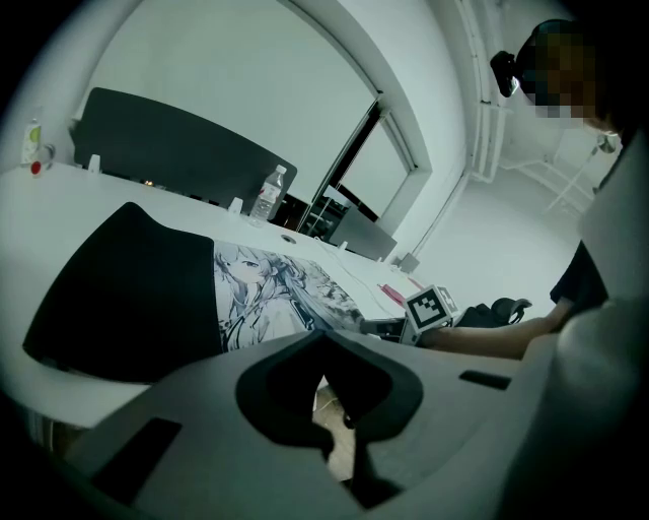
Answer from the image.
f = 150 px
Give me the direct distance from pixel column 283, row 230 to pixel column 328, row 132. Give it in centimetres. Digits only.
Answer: 57.4
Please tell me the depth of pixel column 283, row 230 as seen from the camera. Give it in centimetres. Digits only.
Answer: 65.7
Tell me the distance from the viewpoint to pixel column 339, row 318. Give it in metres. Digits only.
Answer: 0.338
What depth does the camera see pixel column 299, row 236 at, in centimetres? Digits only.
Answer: 71.2
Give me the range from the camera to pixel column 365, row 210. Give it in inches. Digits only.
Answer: 53.1
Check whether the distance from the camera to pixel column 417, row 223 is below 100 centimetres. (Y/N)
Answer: N.
